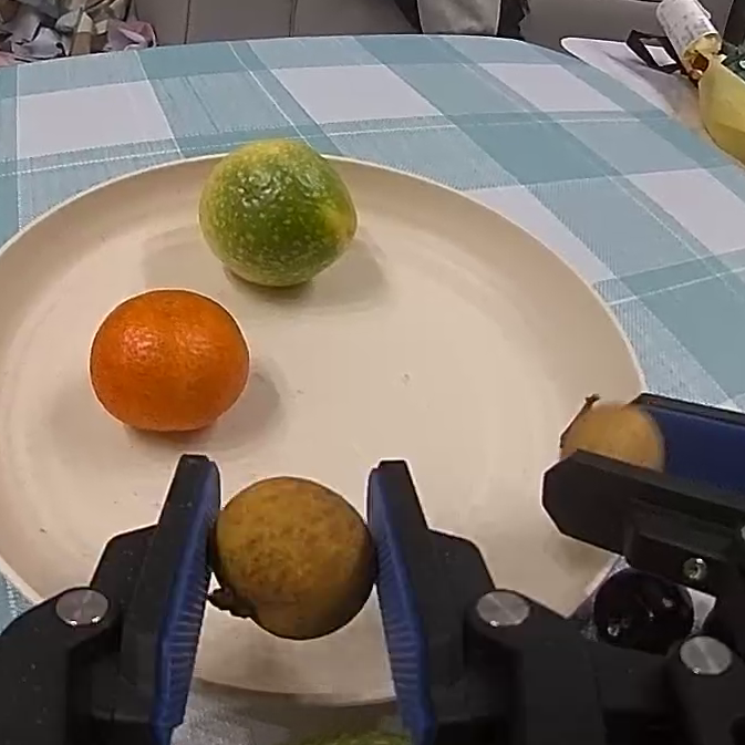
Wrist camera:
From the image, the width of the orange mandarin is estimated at 4.5 cm.
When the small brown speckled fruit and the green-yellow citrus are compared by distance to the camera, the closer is the small brown speckled fruit.
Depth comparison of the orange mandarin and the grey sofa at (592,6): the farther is the grey sofa.
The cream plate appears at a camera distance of 22.1 cm.
